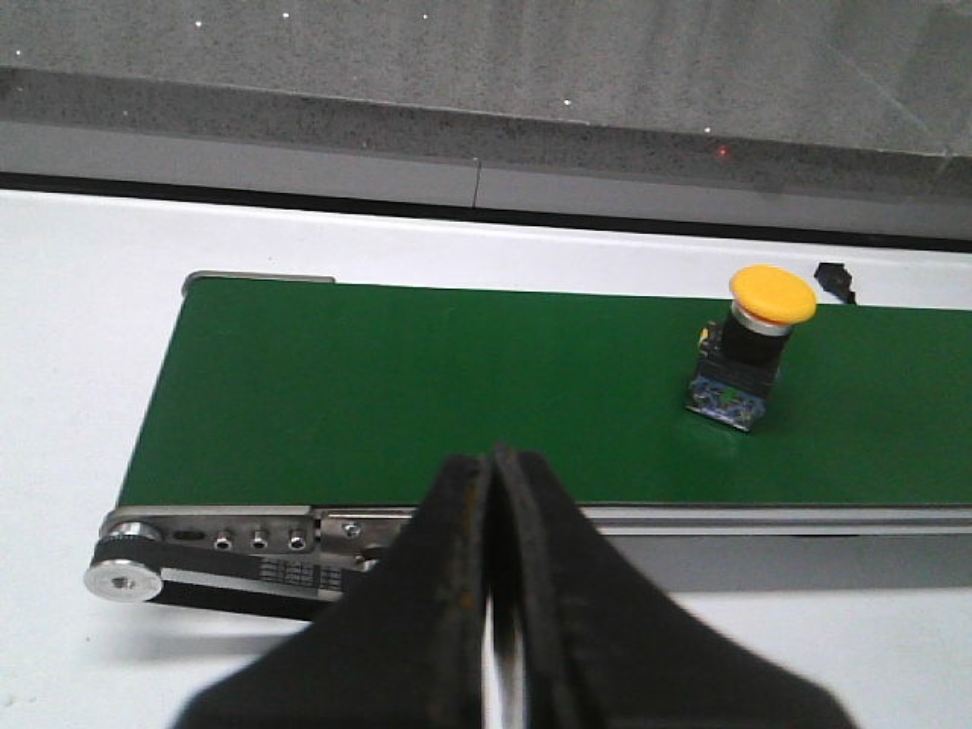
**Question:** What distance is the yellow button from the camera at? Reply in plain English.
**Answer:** 335 millimeters or so.

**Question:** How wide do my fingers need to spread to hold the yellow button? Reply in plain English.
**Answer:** 37 millimeters, roughly.

